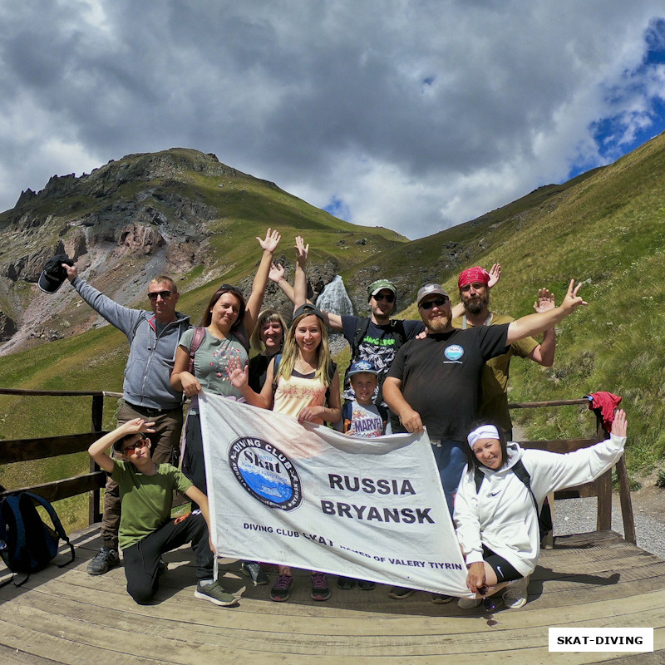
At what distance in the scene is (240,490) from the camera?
5051 mm

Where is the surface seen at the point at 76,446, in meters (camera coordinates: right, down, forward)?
(-3.78, 1.69, 7.05)

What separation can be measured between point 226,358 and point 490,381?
9.56ft

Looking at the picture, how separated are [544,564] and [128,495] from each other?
4754 mm

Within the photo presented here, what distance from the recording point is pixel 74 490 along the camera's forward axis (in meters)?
6.84

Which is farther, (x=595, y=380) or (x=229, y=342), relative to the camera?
(x=595, y=380)

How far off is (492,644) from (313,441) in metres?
2.29

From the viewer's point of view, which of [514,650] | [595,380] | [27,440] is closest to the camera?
[514,650]

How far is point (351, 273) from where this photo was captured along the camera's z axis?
7156cm

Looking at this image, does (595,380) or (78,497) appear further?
(78,497)

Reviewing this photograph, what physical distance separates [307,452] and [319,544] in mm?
932

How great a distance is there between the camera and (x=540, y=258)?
88.6ft

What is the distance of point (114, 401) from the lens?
45375mm

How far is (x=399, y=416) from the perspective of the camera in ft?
16.2

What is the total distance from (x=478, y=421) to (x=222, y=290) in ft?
10.4

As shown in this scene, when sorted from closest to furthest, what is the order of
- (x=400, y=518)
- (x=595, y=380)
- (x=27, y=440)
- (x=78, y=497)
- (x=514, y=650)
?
1. (x=514, y=650)
2. (x=400, y=518)
3. (x=27, y=440)
4. (x=595, y=380)
5. (x=78, y=497)

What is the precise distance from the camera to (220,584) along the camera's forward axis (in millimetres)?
5102

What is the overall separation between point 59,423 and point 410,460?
42.7 m

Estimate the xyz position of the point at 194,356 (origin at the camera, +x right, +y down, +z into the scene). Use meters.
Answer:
(-1.52, 0.26, 5.26)

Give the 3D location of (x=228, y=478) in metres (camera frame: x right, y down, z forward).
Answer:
(-1.11, 1.55, 5.07)

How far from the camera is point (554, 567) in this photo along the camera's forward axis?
533 centimetres

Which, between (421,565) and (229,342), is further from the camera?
(229,342)

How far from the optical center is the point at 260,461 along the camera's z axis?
499cm
